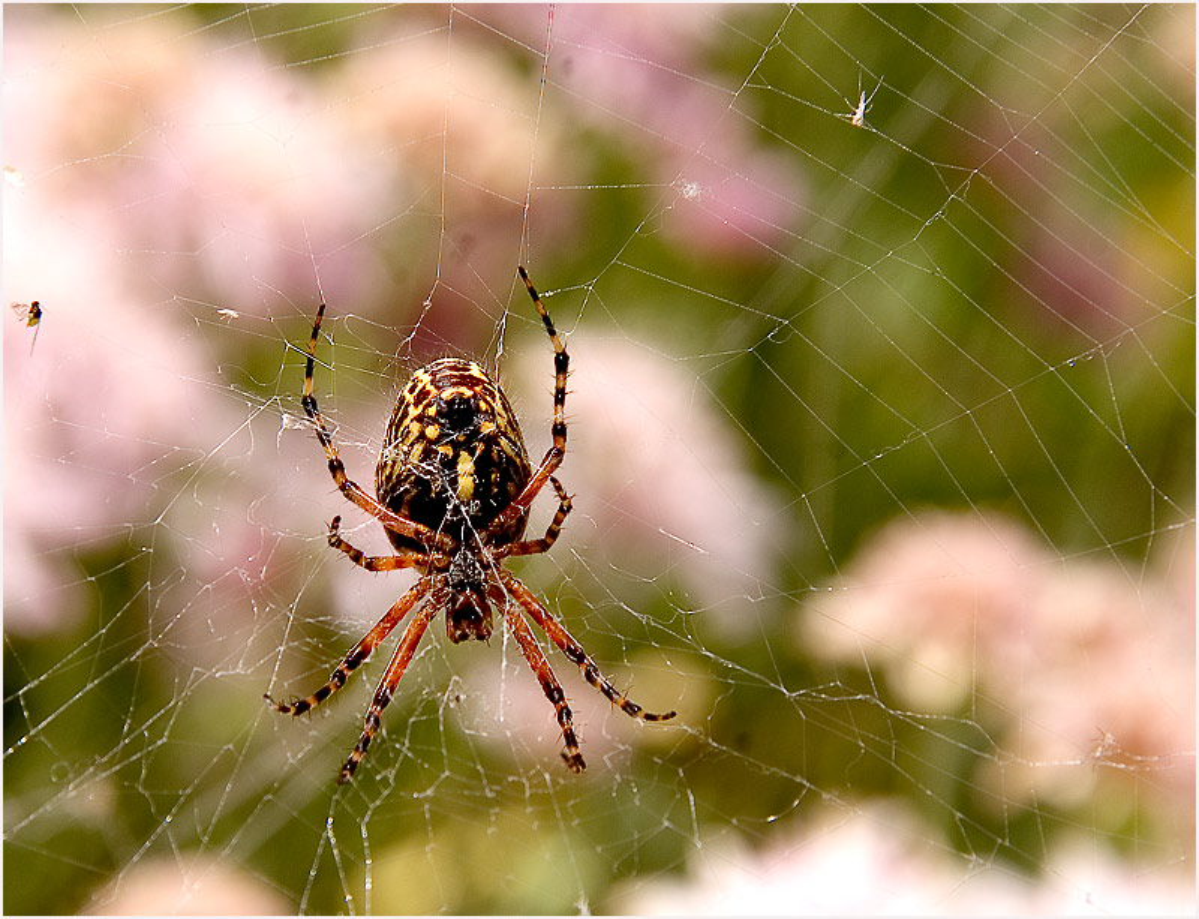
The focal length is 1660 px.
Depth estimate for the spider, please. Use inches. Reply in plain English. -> It's 4.9 in away.
